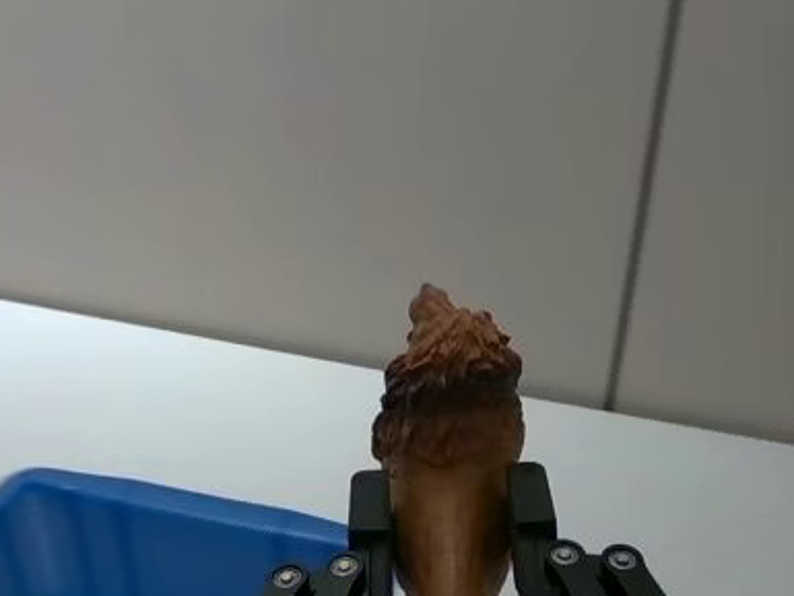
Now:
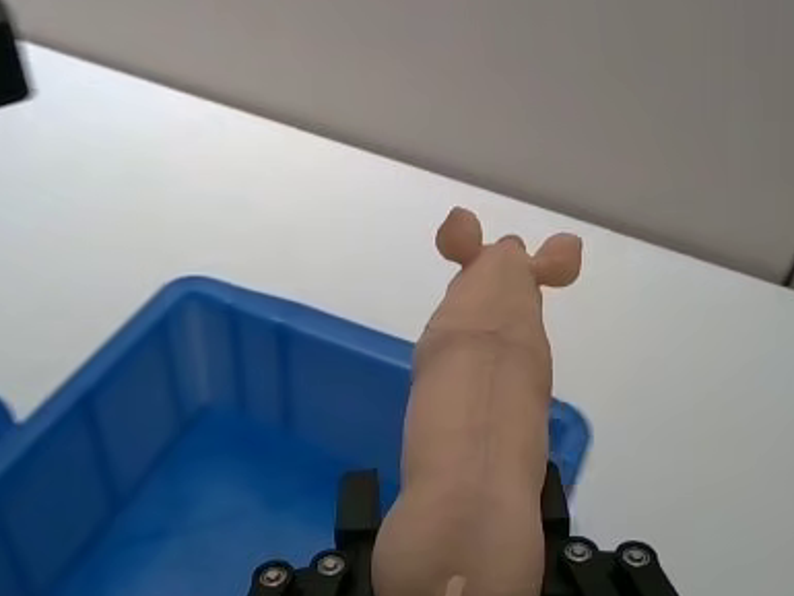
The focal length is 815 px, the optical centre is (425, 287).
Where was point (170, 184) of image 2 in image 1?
[29, 393]
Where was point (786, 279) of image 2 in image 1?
[607, 403]
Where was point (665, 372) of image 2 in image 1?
hidden
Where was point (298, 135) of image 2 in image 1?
[155, 333]
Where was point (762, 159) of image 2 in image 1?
[561, 301]
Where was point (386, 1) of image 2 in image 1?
[221, 205]
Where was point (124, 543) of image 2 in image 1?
out of view
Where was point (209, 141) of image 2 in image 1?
[69, 349]
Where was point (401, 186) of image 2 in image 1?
[253, 368]
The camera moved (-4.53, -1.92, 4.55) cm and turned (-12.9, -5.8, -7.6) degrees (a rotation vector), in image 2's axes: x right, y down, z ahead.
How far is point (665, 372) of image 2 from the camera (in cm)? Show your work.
Match in image 1: hidden, so can't triangulate
Depth ≈ 42.3 cm
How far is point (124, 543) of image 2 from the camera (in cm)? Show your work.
Match in image 1: out of view, so can't triangulate
Depth ≈ 31.8 cm
